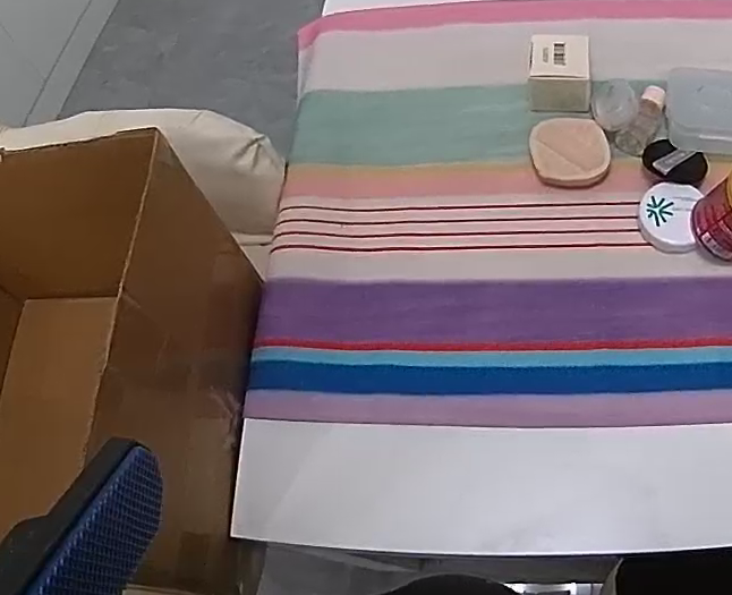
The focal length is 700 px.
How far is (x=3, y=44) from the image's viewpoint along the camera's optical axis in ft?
4.167

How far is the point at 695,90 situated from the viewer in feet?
1.670

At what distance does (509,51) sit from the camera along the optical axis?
0.611 metres

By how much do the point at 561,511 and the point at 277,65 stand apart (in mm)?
1135

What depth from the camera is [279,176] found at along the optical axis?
600 mm

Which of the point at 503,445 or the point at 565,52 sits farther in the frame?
the point at 565,52

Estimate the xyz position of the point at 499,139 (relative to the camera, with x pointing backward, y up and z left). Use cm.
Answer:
(-57.1, 13.3, -11.1)

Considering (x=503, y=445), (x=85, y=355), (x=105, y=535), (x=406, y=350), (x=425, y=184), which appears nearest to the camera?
(x=105, y=535)

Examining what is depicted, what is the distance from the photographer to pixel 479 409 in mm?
480

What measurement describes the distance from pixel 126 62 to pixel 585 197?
129.1 cm

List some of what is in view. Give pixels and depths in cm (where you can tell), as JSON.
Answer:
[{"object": "white round lid", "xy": [667, 217], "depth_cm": 48.6}, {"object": "small beige carton", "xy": [560, 73], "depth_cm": 53.2}, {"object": "tan oval puff", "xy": [569, 152], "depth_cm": 53.1}, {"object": "clear lidded container", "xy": [716, 109]}, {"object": "white table", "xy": [603, 486], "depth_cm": 43.6}, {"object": "small glass bottle", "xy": [645, 124]}]

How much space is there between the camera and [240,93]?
1.336m

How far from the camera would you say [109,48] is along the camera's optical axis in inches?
60.24

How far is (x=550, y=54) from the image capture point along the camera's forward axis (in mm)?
541

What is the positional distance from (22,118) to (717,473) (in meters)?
1.460

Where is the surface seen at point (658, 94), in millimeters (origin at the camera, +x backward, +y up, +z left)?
(-528, 168, -242)

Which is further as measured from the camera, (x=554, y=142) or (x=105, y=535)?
(x=554, y=142)

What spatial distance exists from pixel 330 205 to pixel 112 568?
49.9 cm
